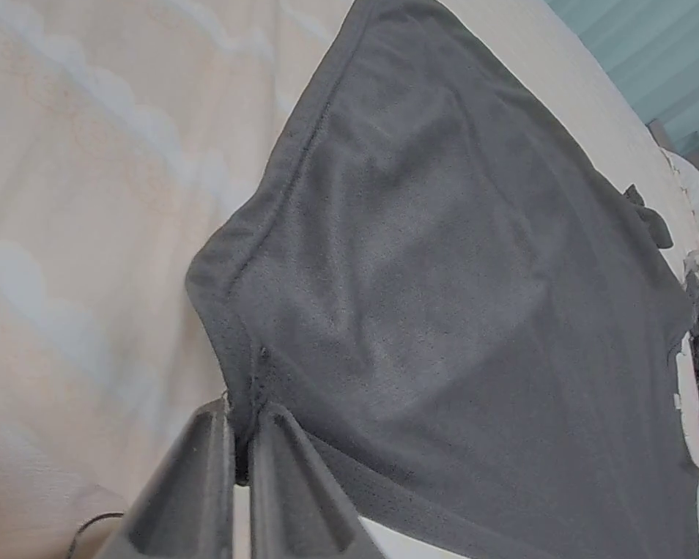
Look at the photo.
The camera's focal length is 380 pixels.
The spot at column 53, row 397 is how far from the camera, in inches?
3.7 in
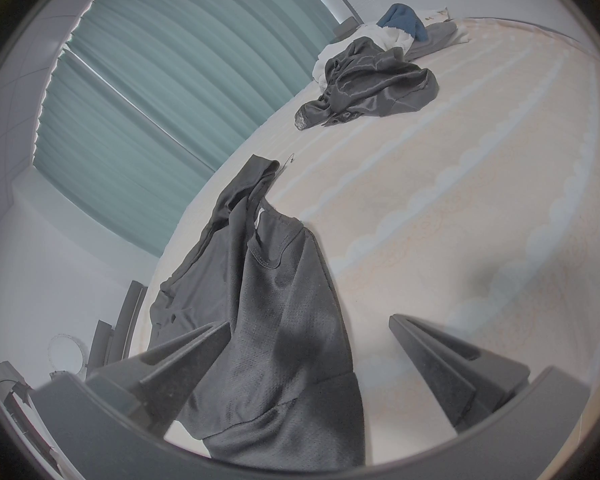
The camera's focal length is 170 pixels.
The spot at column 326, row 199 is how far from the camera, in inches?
6.8 in
